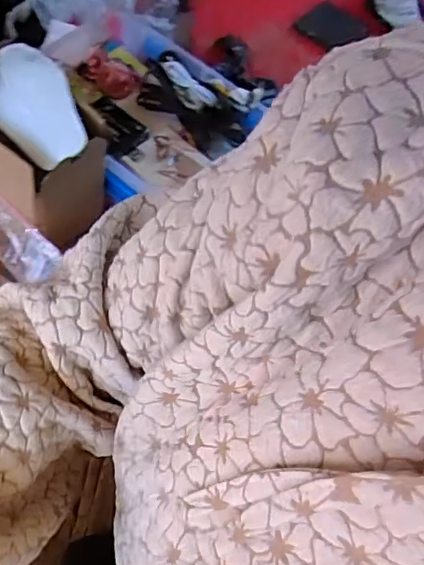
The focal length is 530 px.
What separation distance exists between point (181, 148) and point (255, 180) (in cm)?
58.8

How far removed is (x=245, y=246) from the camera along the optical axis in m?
0.198

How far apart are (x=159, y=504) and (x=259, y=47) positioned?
950 millimetres

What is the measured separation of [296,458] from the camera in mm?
176

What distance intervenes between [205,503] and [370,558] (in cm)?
5.6

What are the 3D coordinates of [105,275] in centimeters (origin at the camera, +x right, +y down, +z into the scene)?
(-5.7, -0.3, 27.2)

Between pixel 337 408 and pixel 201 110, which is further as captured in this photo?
pixel 201 110

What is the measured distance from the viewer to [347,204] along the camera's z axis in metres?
0.164

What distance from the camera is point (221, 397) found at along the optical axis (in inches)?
8.80

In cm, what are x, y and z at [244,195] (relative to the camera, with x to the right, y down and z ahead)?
(0.9, -3.0, 20.3)

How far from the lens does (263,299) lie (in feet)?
0.577

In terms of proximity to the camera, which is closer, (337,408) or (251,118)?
(337,408)

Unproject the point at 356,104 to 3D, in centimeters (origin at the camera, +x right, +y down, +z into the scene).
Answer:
(4.0, -5.2, 18.2)

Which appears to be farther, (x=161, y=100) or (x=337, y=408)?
(x=161, y=100)

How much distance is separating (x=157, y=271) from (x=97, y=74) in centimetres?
63.7

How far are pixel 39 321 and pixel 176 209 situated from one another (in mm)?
87

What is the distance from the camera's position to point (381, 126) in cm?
17.7

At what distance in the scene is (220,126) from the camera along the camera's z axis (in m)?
0.800

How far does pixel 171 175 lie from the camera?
2.412 ft

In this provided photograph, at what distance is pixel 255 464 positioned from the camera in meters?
0.186

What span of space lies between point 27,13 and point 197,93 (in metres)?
0.325
